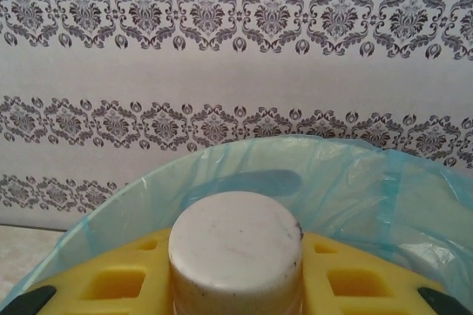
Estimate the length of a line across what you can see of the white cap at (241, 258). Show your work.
Physical size ≈ 2.8 cm
Opposite edges: (170, 258), (300, 258)
Apparent size = 300 - 170 = 130 px
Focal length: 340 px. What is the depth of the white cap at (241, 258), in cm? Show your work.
Distance from the camera = focal length × physical size / apparent size = 340 × 2.8 / 130 = 7.3 cm
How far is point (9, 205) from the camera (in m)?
0.518
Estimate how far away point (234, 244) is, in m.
0.075
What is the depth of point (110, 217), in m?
0.189
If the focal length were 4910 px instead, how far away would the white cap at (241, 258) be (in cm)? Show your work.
Distance from the camera = focal length × physical size / apparent size = 4910 × 2.8 / 130 = 105.8 cm
